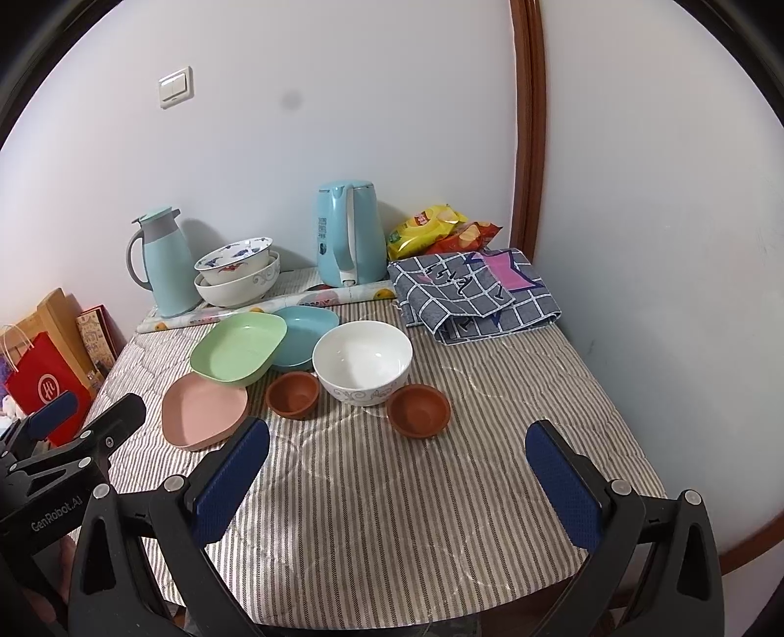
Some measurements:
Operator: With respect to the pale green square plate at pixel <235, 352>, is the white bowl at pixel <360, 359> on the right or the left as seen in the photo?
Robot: right
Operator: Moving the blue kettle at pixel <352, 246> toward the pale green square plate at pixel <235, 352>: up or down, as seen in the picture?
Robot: down
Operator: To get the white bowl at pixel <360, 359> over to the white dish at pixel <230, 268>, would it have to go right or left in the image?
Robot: left
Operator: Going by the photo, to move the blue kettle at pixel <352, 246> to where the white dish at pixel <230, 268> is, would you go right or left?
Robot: left
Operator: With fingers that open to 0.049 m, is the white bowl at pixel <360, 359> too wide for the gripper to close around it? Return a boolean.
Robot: true
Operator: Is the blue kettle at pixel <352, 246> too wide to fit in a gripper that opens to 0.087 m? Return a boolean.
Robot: true
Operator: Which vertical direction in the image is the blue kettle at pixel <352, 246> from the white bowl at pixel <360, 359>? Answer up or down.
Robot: up
